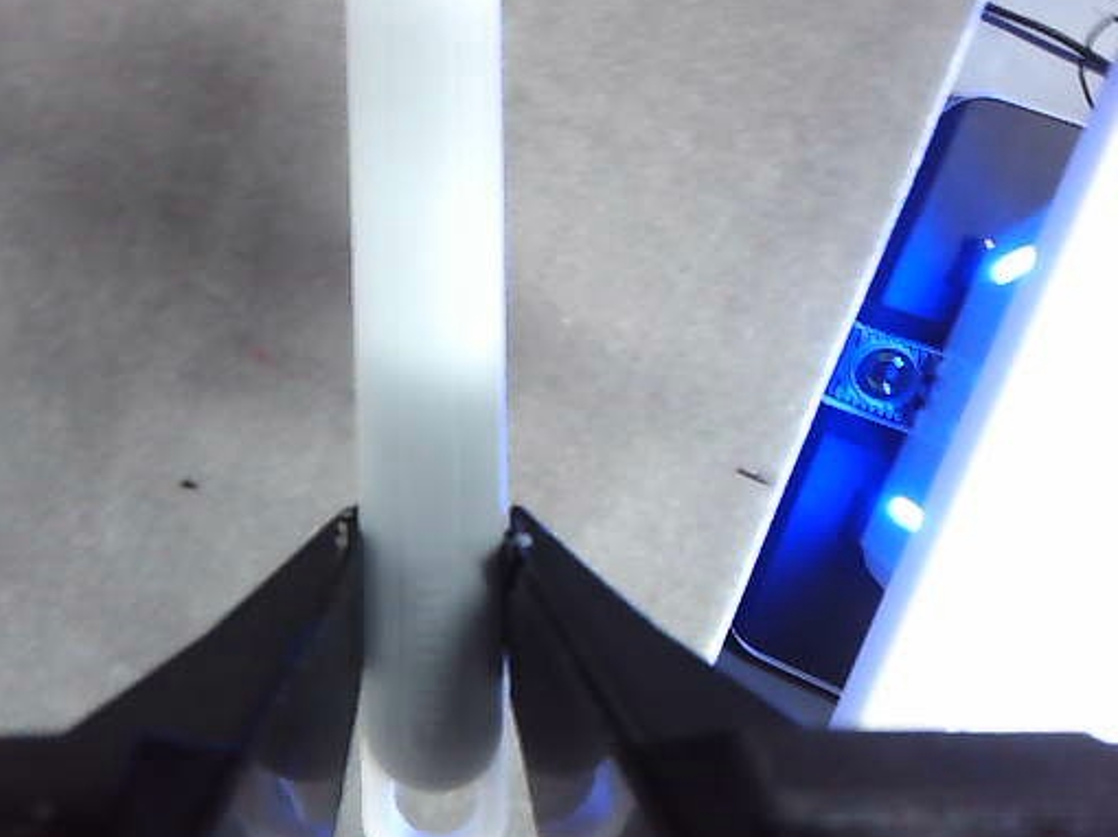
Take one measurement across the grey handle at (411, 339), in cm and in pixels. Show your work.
Actual size: about 1.8 cm
Edge pixels: (353, 340), (504, 338)
Size in the image = sqrt((504 - 353)^2 + (340 - 338)^2) = 151 px
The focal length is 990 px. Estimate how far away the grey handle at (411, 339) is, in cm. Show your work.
Distance = focal length * actual size / size in the image = 990 * 1.8 / 151 = 11.8 cm
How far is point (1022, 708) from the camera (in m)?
0.250
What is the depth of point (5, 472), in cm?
29.8
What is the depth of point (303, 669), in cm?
9.4
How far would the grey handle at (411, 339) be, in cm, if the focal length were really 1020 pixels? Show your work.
Distance = focal length * actual size / size in the image = 1020 * 1.8 / 151 = 12.2 cm
